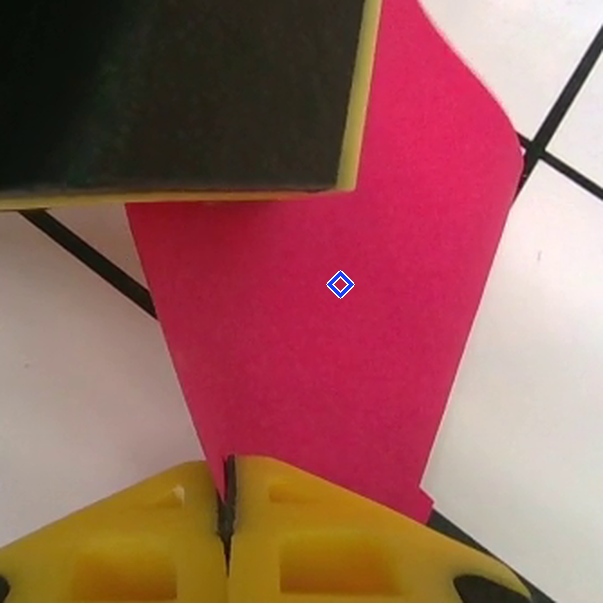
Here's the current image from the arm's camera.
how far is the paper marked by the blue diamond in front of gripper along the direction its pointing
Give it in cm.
About 5.7 cm along the axis.
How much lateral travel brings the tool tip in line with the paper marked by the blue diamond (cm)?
Estimate: 2.3 cm right.
